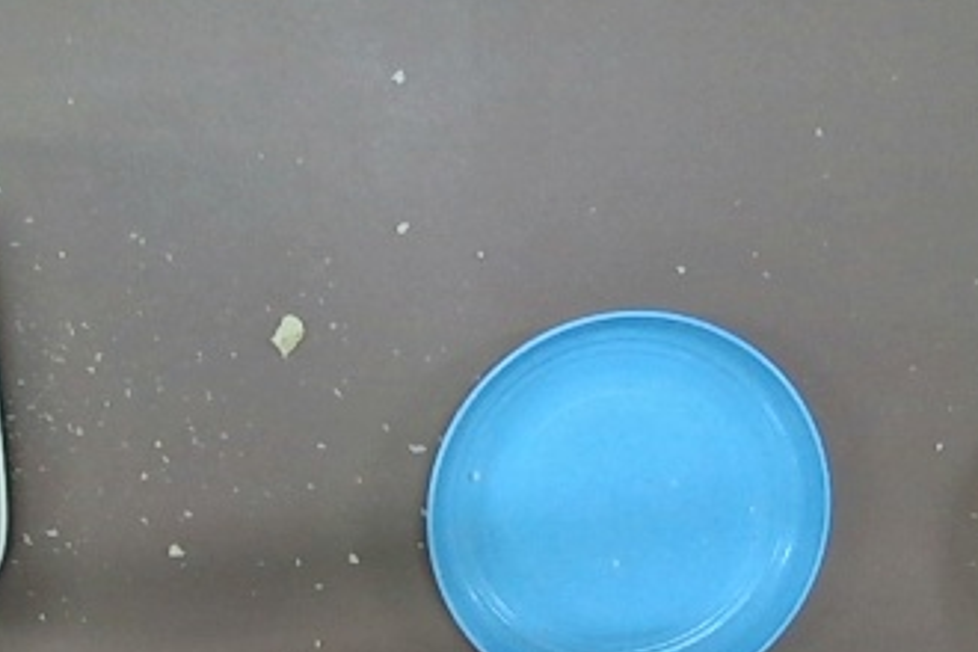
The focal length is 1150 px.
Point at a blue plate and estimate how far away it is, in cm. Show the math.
Pixel: (626, 505)
Endpoints: (428, 509), (828, 509)
Apparent span = 828 − 428 = 400 px
True span ≈ 20.0 cm
Distance = focal length × true span ÷ apparent span = 1150 × 20.0 ÷ 400 = 57.5 cm
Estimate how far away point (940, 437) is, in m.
0.586
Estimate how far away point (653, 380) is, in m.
0.568
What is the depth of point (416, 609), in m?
0.591
